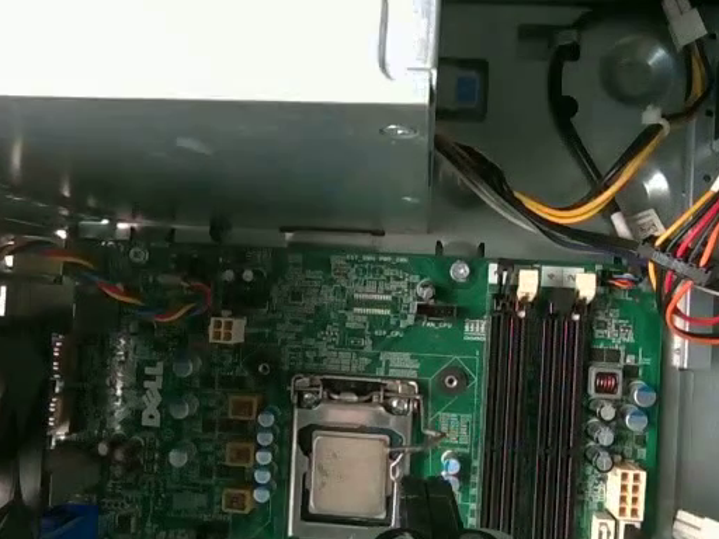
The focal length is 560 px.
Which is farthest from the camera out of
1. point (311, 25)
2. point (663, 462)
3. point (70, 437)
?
point (70, 437)

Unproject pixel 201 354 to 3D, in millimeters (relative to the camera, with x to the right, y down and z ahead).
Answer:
(-64, 35, 228)

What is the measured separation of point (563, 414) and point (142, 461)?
16.9cm

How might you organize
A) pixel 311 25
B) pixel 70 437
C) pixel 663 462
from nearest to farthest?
pixel 311 25, pixel 663 462, pixel 70 437

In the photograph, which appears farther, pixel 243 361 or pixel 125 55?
pixel 243 361

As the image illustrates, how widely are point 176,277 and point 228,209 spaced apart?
0.051 metres

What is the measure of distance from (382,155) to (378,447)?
0.136 m

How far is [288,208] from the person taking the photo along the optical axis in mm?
187

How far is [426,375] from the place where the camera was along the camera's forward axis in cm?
21.8

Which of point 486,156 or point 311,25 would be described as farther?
point 486,156

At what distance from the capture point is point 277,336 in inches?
8.88

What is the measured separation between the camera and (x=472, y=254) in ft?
0.743

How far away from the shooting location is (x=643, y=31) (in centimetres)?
22.4

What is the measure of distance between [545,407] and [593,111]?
4.82 inches

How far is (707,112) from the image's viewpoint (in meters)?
0.214

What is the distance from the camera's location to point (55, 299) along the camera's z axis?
20.3cm

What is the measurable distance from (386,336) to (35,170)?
5.11 inches

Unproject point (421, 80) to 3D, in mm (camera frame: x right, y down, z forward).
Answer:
(9, -27, 80)

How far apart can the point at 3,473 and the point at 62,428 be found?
5.0cm

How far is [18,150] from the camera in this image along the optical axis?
128 mm

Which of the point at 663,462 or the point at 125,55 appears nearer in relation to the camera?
the point at 125,55

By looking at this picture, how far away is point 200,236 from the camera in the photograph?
24.1cm

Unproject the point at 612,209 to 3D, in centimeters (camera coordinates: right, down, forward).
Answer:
(10.1, -2.4, 21.5)
